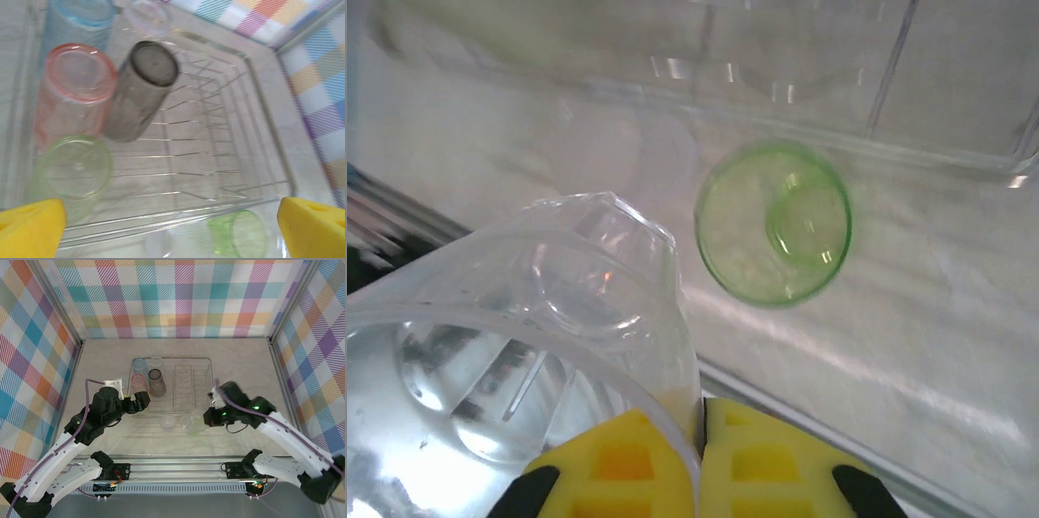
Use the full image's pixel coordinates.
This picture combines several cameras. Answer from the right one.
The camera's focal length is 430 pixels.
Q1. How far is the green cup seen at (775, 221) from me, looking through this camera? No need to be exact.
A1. It's 27 cm away.

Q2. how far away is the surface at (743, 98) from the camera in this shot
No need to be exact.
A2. Depth: 27 cm.

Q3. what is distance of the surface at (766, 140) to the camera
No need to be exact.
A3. 27 cm.

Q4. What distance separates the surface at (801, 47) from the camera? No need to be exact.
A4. I'd estimate 25 cm.

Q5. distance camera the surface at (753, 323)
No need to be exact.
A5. Roughly 28 cm from the viewpoint.

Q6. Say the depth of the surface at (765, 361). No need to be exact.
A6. 28 cm from the camera.

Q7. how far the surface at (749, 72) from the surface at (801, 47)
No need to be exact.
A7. I'd say 3 cm.

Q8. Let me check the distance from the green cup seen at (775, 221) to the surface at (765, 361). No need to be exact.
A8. Around 9 cm, point to point.

